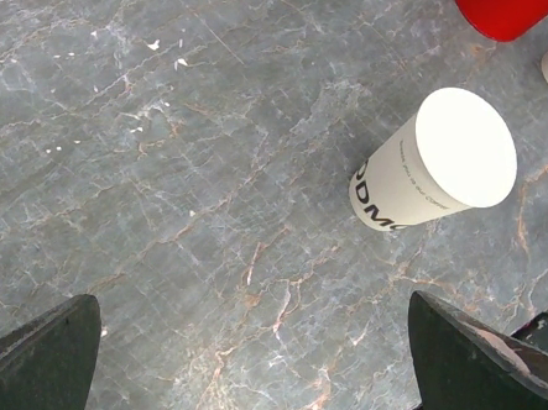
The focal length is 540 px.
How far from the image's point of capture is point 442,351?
0.390 ft

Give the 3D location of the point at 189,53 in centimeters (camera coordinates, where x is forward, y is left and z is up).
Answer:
(44.2, 6.9, 12.3)

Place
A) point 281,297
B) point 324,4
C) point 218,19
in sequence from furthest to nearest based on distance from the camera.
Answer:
point 324,4, point 218,19, point 281,297

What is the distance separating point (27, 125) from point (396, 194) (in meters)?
0.268

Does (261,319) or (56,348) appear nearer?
(56,348)

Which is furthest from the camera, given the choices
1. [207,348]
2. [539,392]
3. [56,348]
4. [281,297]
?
[281,297]

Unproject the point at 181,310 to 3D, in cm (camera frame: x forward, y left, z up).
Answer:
(37.0, 6.5, -7.4)

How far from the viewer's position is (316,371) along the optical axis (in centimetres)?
39.6

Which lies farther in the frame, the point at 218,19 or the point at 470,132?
the point at 218,19

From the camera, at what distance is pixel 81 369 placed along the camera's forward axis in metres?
0.129

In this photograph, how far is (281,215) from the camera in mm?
427

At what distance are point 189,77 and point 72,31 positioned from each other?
94 mm

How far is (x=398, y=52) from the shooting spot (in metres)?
0.542

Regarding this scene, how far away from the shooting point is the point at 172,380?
352 millimetres

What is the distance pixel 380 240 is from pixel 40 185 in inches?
10.70

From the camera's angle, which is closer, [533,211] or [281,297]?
[281,297]

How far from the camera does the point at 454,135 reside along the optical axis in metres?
0.374

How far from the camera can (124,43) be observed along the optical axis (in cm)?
42.0

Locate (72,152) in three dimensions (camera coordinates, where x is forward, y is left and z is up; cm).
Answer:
(37.5, 14.2, 3.7)

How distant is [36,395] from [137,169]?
0.987 ft

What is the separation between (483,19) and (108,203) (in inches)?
17.83

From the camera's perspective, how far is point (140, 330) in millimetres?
354

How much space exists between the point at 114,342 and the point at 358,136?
0.274m
